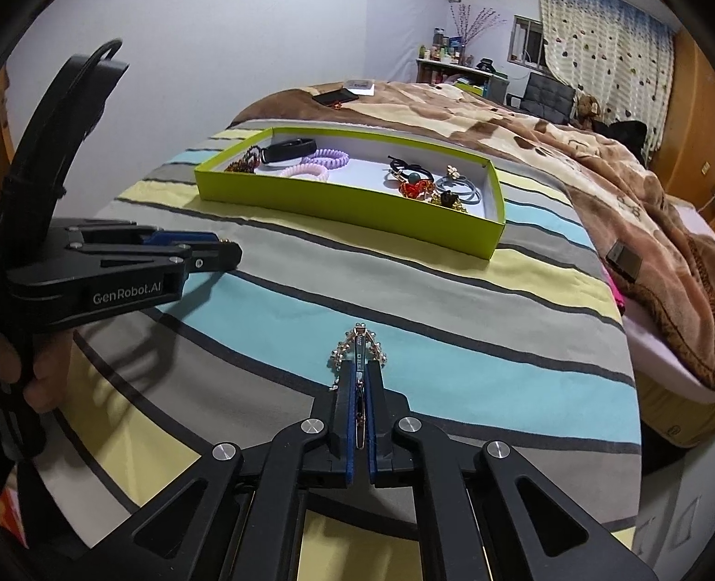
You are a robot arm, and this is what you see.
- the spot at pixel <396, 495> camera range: 0.093 meters
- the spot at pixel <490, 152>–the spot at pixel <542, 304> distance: 0.555 meters
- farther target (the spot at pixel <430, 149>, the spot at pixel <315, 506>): the spot at pixel <430, 149>
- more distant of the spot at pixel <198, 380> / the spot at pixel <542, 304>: the spot at pixel <542, 304>
